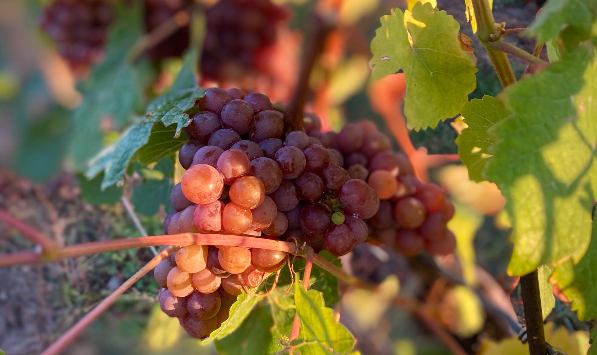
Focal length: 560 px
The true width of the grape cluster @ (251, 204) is 8.6 cm.
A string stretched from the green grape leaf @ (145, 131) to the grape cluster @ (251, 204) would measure 7.4 cm.
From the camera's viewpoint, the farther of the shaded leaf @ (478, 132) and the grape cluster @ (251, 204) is the shaded leaf.
